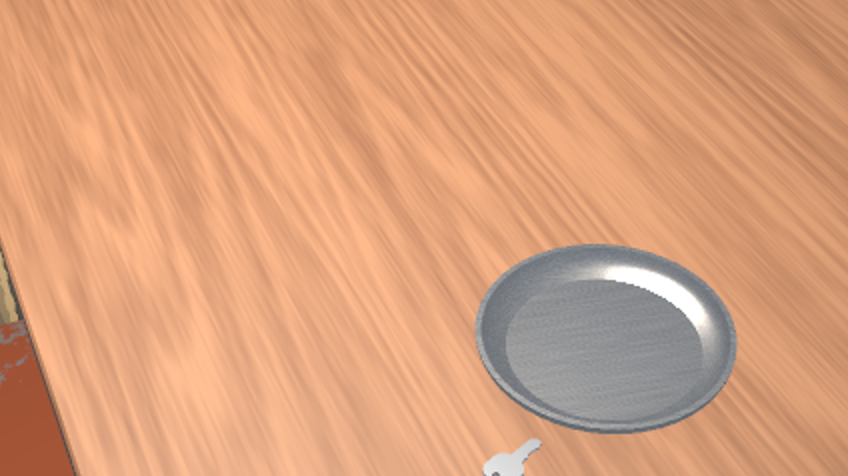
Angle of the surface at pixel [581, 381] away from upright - 90°
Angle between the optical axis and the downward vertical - 49°
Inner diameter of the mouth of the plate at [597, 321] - 0.14 m
